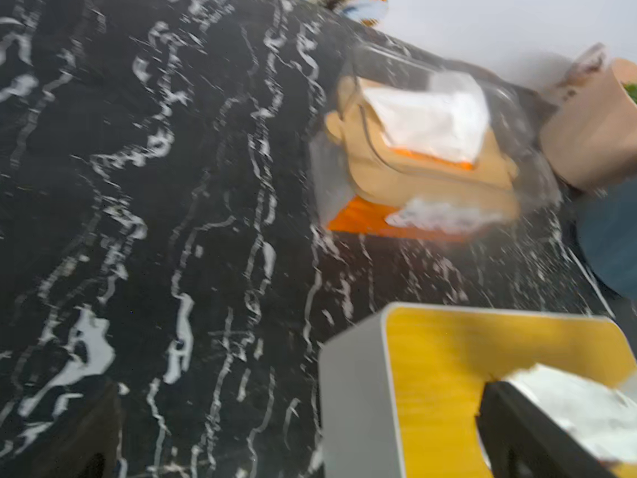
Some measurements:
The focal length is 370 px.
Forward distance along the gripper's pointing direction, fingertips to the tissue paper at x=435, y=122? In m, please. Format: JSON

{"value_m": 0.200}

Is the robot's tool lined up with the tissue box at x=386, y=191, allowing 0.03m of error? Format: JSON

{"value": false}

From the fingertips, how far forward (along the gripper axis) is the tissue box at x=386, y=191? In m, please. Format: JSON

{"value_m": 0.178}

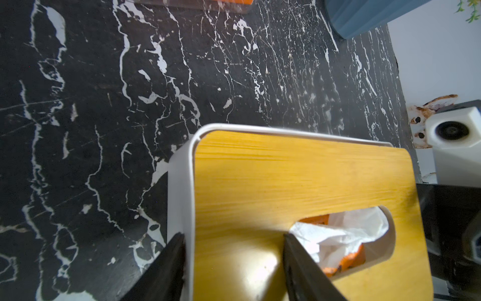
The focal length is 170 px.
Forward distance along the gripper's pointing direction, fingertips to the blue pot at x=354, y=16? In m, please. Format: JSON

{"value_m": 0.297}

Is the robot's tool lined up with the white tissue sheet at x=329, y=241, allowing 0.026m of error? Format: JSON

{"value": false}

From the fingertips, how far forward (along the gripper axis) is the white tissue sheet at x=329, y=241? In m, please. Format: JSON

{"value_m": 0.008}

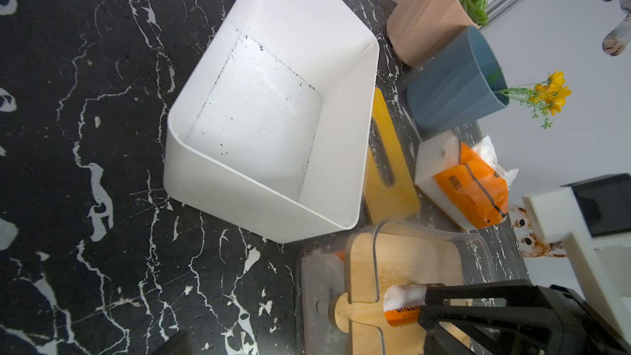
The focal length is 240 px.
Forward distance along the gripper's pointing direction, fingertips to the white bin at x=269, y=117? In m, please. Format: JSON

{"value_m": 0.215}

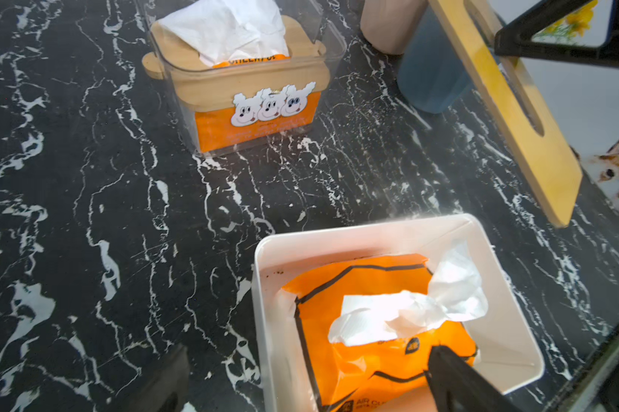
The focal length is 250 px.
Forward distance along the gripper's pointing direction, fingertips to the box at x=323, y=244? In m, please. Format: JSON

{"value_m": 0.109}

